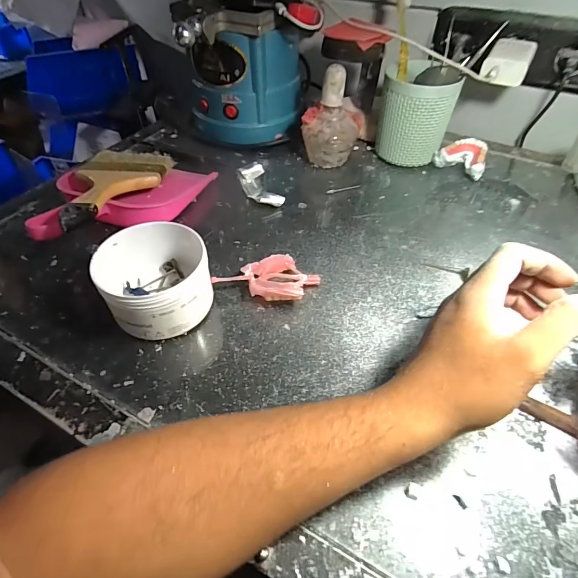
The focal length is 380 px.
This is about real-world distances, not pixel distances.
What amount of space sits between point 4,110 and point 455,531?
3.624 ft

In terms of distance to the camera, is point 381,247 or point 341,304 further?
point 381,247

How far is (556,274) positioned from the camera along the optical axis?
250mm

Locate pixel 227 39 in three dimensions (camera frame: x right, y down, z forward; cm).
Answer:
(-7.8, -31.8, 47.8)

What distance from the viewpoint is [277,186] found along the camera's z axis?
1.643ft

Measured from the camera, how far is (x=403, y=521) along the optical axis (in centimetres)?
23.8

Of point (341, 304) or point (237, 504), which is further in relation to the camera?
point (341, 304)

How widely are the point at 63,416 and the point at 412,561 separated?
10.32 inches

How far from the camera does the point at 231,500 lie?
0.639 feet

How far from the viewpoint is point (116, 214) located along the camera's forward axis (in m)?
0.425

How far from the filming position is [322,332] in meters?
0.337

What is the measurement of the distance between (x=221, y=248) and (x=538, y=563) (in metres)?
0.359

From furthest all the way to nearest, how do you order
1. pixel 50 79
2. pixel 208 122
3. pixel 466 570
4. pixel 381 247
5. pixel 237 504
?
pixel 50 79 → pixel 208 122 → pixel 381 247 → pixel 466 570 → pixel 237 504

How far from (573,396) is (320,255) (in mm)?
251

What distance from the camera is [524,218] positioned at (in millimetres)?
455

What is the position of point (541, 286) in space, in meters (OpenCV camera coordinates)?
(0.175, -0.002, 0.261)

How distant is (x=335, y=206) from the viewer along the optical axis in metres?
0.468

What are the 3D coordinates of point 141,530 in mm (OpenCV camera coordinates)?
(-71, 117, 181)

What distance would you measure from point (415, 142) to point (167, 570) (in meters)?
0.510

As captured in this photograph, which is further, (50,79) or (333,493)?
(50,79)

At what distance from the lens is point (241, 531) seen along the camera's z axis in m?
0.197

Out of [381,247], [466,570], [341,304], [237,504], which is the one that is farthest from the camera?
[381,247]

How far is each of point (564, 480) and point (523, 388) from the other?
11.4 cm
